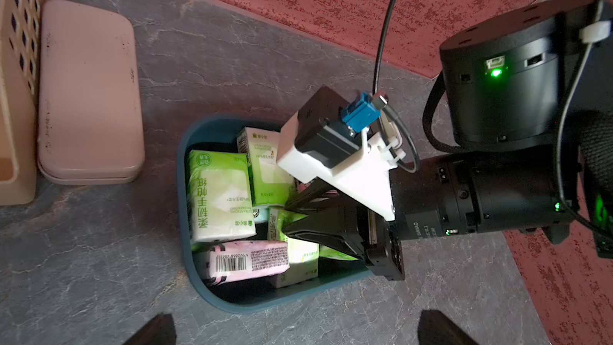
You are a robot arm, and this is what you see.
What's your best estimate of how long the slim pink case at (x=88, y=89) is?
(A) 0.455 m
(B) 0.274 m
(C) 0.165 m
(C)
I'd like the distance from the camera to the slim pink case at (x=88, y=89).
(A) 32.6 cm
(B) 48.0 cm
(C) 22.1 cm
(C)
